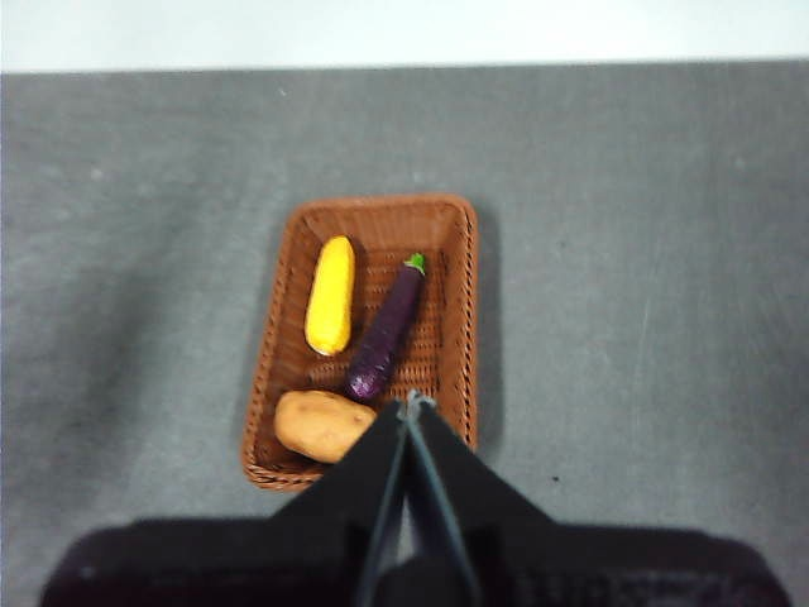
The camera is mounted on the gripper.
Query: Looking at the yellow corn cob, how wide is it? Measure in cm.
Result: Something like 4.2 centimetres.
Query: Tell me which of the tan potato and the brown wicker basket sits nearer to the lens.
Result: The tan potato sits closer.
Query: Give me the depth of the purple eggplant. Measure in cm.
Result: 52.0 centimetres.
